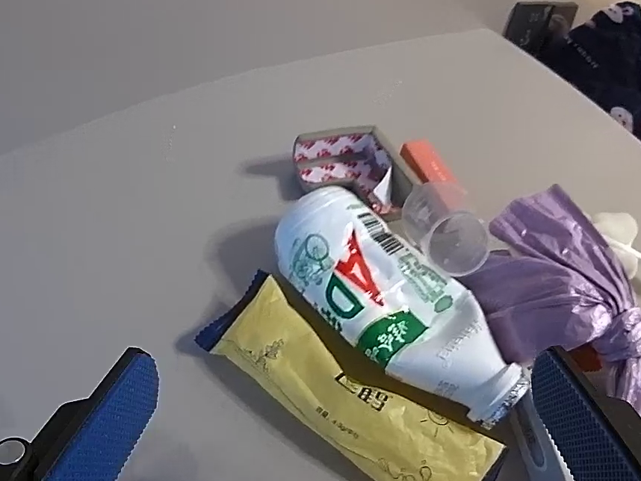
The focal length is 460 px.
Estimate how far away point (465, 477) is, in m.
0.176
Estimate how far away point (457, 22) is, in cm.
47.5
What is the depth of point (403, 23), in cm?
42.6
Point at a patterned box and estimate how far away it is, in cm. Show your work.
Position in the image: (338, 157)
Opposite edges: (294, 144), (417, 183)
Size in pixels = sqrt((417 - 294)^2 + (183 - 144)^2) = 129 px
Physical size ≈ 7.6 cm
Distance = focal length * physical size / size in pixels = 460 * 7.6 / 129 = 27.1 cm
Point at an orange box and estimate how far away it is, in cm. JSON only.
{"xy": [431, 164], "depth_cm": 29.3}
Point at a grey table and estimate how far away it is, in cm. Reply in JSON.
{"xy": [47, 223], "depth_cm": 23.6}
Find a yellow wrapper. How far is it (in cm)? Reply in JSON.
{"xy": [345, 393], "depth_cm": 18.4}
